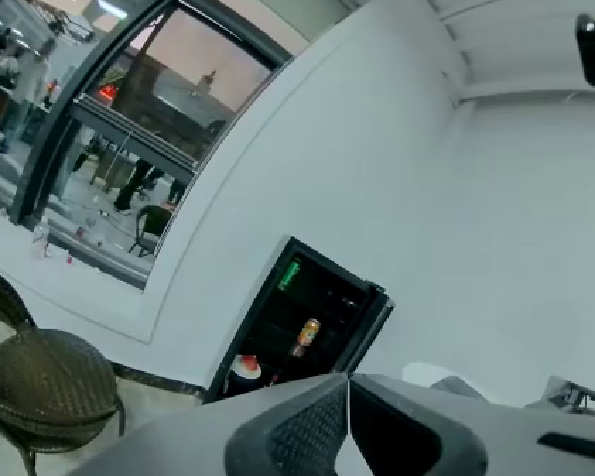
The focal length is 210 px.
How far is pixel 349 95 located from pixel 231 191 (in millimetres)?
760

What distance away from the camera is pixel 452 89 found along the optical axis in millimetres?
1271

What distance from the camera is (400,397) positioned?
0.065 meters

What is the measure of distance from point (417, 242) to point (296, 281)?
0.735 meters

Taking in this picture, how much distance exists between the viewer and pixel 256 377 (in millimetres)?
748

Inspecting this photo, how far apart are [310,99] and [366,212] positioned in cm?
63.3

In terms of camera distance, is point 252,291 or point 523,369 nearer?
point 523,369

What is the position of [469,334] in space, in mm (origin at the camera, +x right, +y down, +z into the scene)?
(679, 370, 614)

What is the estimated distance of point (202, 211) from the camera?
34.46 inches

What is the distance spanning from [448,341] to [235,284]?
973 mm

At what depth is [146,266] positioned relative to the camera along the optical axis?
0.914 metres

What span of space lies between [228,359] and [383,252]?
0.982 meters

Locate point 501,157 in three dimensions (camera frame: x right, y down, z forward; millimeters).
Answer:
(1140, -537, 886)

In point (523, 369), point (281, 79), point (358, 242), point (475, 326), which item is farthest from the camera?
point (358, 242)

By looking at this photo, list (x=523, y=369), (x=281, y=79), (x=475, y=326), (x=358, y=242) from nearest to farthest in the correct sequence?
(x=523, y=369) → (x=475, y=326) → (x=281, y=79) → (x=358, y=242)

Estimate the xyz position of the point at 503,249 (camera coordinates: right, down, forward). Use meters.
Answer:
(0.891, 0.013, 0.668)

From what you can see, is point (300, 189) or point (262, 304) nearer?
point (262, 304)

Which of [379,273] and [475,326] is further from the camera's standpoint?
[379,273]

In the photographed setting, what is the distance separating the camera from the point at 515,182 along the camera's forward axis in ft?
2.477

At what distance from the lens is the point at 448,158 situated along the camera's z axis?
117.7cm

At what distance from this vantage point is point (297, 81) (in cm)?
91.2

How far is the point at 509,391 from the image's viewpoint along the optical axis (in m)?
0.382

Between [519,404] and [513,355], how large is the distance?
185mm
